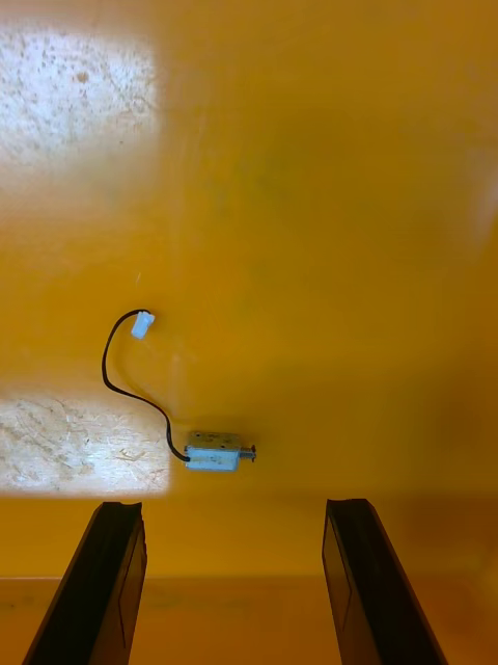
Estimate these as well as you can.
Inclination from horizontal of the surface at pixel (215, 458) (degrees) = 1
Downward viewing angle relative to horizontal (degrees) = 67
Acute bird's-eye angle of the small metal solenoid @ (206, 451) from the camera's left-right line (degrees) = 7
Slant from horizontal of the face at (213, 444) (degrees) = 83
